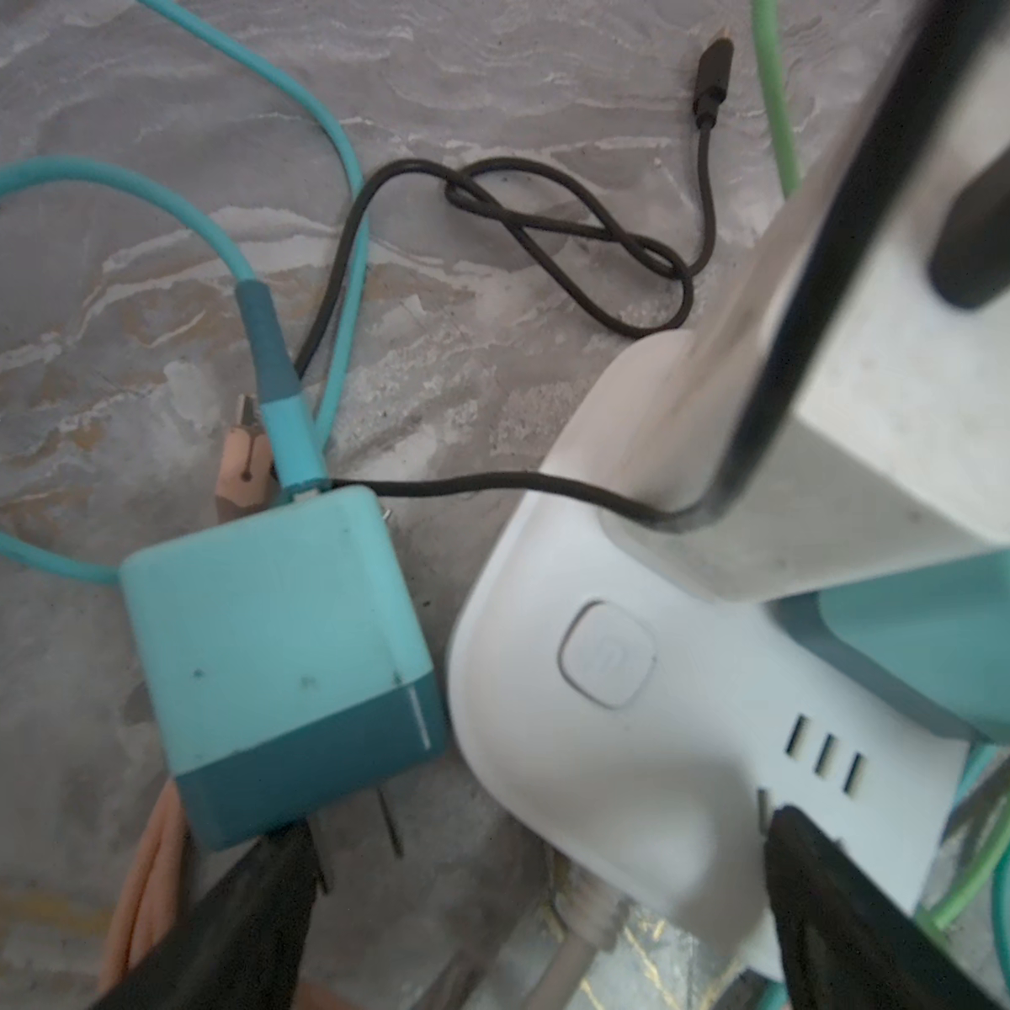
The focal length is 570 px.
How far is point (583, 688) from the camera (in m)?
0.098
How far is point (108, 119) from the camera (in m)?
0.135
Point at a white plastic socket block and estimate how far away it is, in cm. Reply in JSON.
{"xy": [645, 759], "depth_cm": 9.8}
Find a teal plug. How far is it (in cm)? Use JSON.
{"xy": [269, 604], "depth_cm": 8.8}
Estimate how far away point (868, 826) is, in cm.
10.2
